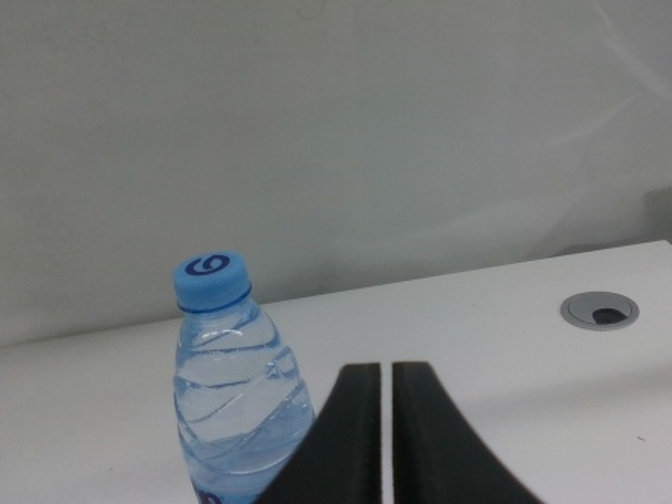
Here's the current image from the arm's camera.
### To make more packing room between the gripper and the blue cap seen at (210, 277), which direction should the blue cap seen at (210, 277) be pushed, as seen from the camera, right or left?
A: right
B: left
B

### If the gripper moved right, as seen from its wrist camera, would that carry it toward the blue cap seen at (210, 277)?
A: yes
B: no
B

